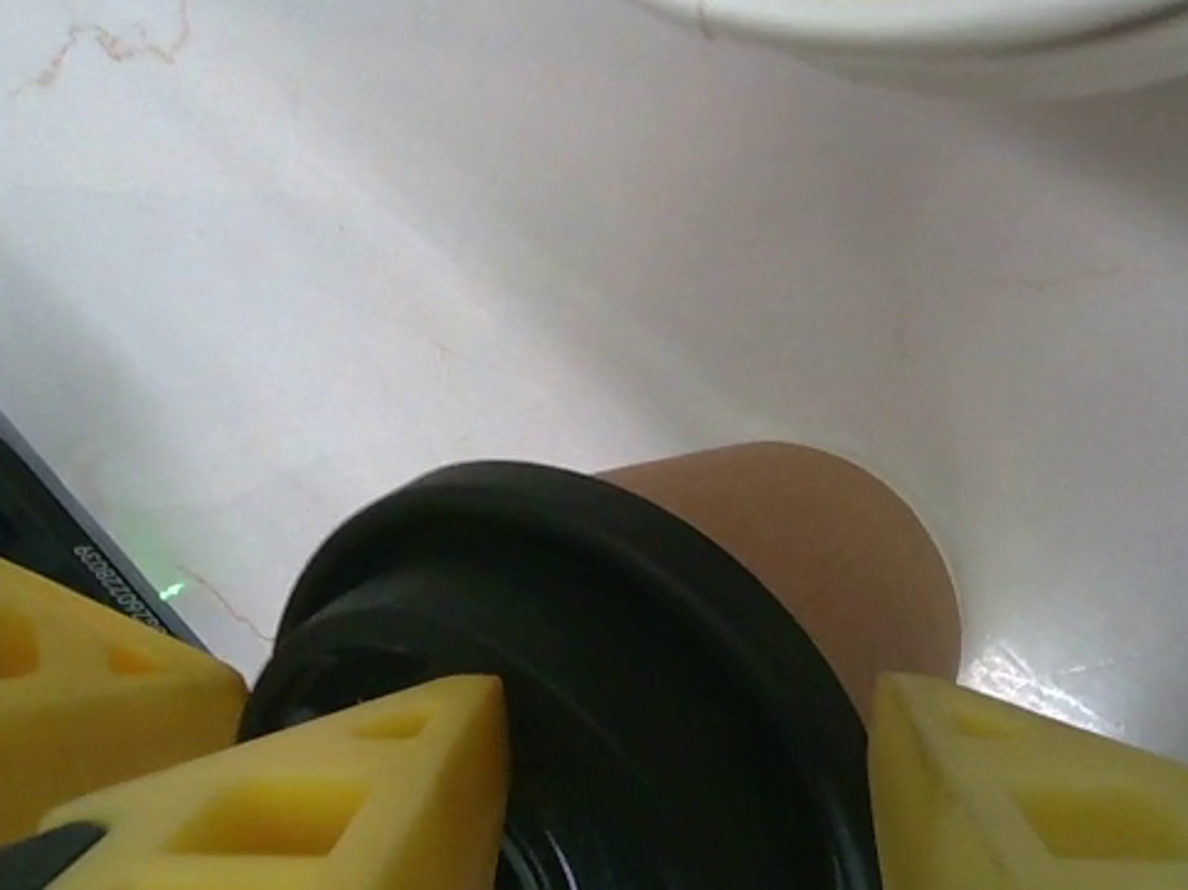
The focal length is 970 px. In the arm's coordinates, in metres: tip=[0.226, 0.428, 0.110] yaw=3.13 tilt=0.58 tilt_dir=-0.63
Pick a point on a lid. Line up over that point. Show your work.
Lid: at (585, 627)
Going straight down, the gripper lands at: (689, 723)
Error right in the image ≈ -0.010 m
Error up in the image ≈ 0.009 m
Image right, in the arm's axes = (cos(yaw), sin(yaw)) = (cos(3.13), sin(3.13)) = (-1.000, 0.012)
Image up, in the arm's axes = (-sin(yaw), cos(yaw)) = (-0.012, -1.000)
Move = error right * image right + error up * image up = -0.010 * (-1.000, 0.012) + 0.009 * (-0.012, -1.000) = (0.010, -0.009) m
Target = tip + move = (0.226, 0.428) + (0.010, -0.009) = (0.236, 0.419) m
Distance to move = sqrt(0.010^2 + (-0.009)^2) = 0.013 m
Lined up to begin with (within 0.02 m)? 0.013 < 0.02, so yes
